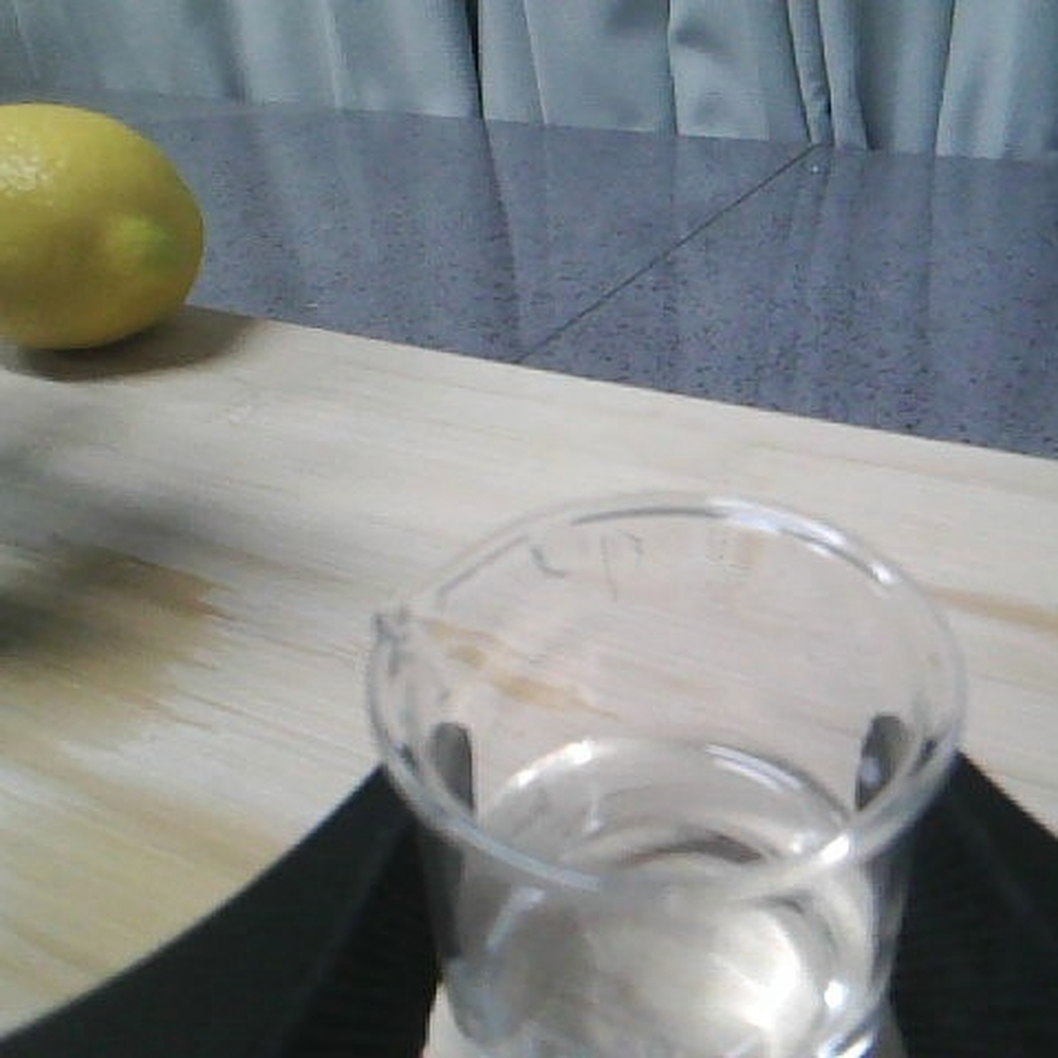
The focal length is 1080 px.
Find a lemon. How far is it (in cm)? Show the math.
Pixel: (84, 230)
Edge pixels: (83, 111), (83, 344)
Apparent size = 344 - 111 = 233 px
Real size ≈ 6.0 cm
Distance from the camera = focal length · real size / apparent size = 1080 · 6.0 / 233 = 27.8 cm
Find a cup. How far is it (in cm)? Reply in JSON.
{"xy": [666, 717], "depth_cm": 11.8}
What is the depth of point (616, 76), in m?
0.579
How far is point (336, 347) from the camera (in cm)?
29.9
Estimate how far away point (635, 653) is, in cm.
11.3
